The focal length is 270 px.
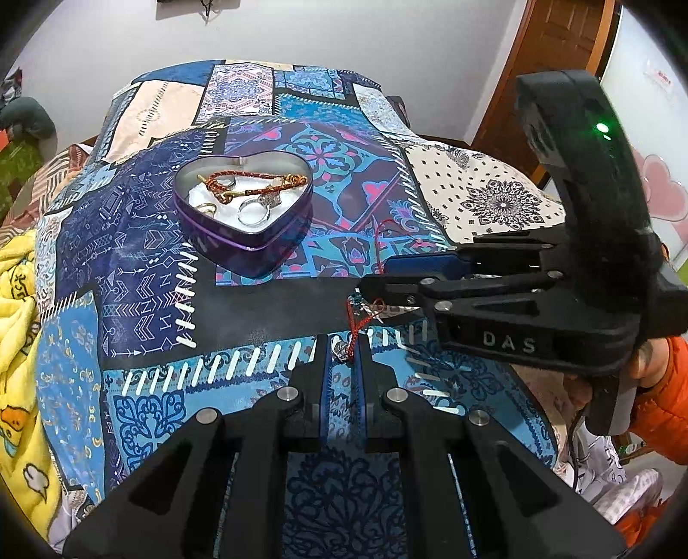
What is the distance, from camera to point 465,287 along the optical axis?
0.105 metres

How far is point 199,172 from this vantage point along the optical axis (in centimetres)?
16.1

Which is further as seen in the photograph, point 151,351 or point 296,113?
point 296,113

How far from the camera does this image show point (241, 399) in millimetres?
105

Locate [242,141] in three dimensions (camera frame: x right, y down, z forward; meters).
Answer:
(-0.105, -0.138, 0.229)

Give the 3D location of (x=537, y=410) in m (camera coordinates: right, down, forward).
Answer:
(0.120, 0.083, 0.116)

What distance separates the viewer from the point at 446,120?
172.3 cm

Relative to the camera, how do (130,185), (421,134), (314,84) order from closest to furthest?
(130,185) < (314,84) < (421,134)

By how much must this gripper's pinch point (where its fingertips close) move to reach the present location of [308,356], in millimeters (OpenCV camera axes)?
(-17, 3, -10)

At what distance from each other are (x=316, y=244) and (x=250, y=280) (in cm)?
5.3

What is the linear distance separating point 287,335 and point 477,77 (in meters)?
2.278

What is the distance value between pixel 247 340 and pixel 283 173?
127mm

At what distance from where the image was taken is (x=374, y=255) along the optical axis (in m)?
0.190

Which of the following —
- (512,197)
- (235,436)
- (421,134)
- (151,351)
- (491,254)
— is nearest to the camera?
(235,436)

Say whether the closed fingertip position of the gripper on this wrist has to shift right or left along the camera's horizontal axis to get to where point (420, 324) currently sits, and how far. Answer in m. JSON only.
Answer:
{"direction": "right", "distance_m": 0.046}

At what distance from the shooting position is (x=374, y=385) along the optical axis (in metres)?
0.088

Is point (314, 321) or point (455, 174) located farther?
point (455, 174)

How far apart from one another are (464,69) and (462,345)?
2139 mm

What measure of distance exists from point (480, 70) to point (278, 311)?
227.0cm

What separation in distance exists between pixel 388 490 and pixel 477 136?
2.392 m

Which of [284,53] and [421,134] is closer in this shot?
[284,53]

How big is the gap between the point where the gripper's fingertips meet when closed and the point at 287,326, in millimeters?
31

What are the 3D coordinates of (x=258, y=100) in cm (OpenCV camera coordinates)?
(-19.4, -39.5, 47.1)

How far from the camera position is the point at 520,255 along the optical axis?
0.128m

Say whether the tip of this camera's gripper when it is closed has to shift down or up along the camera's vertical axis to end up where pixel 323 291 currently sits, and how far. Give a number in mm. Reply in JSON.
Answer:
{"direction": "up", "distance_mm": 26}

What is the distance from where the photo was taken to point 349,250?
183mm

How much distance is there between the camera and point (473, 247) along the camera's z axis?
0.497 feet
